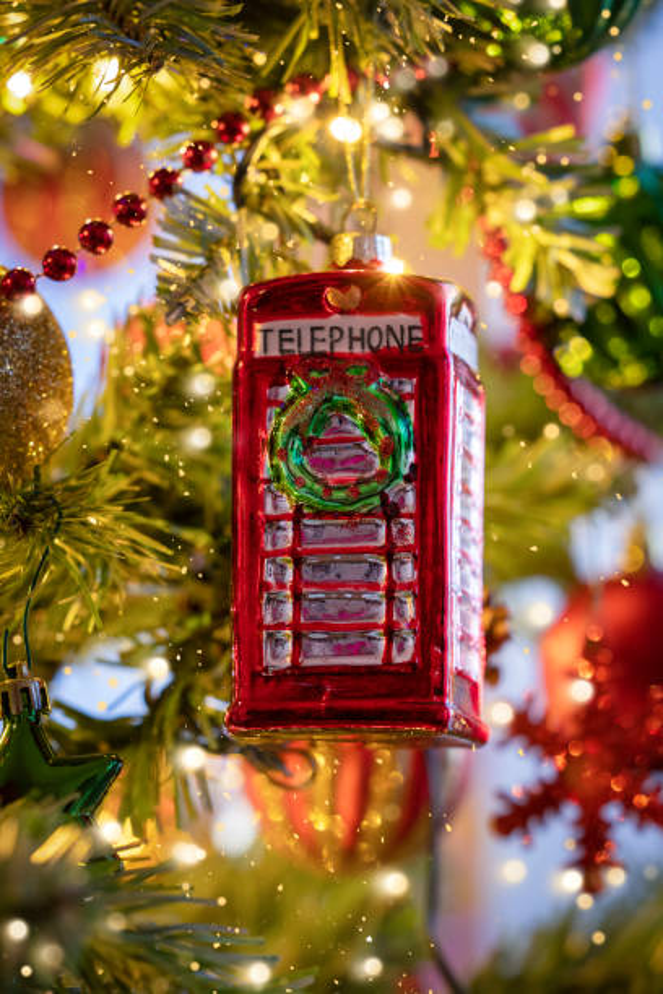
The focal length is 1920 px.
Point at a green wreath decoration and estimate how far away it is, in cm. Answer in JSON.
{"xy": [316, 421], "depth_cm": 43.7}
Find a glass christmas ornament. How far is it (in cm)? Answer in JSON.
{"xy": [359, 507], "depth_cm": 43.7}
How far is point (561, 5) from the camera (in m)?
0.513
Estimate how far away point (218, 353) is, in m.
0.509
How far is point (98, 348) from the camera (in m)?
0.507
